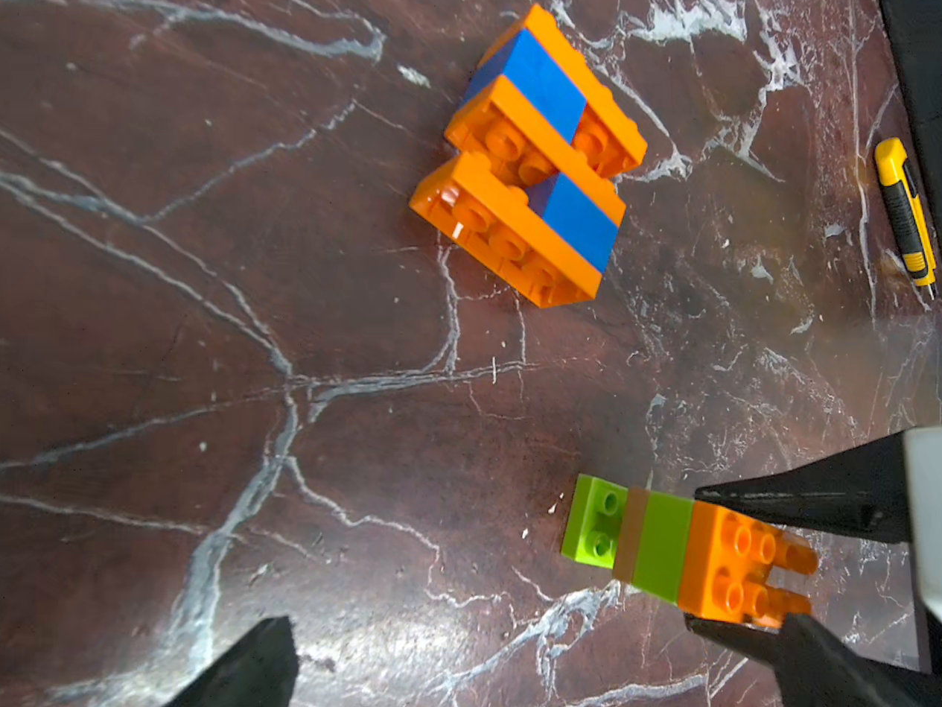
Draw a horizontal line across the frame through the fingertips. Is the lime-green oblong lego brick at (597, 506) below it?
No.
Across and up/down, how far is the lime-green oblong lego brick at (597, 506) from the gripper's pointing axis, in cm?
Shift 2.6 cm to the right and 5.4 cm down.
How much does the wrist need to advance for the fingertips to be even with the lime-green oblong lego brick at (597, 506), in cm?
Close to 9.1 cm.
